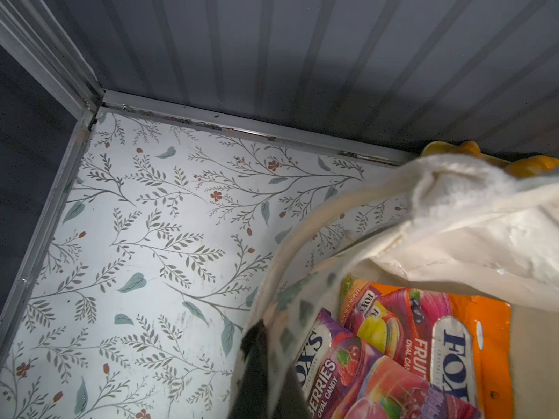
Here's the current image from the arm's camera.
The camera sees the orange candy packet at pixel (458, 341) at a depth of 204 mm.
The range from the camera to the purple candy packet at pixel (342, 373) is 215 mm.
For point (50, 200) versus point (154, 385), the deeper object is point (50, 200).
Point (218, 352) is at a depth of 275 mm.
The camera sees point (283, 130) at a depth of 383 mm.
From the viewpoint of this photo, point (89, 256) is 278 mm away.
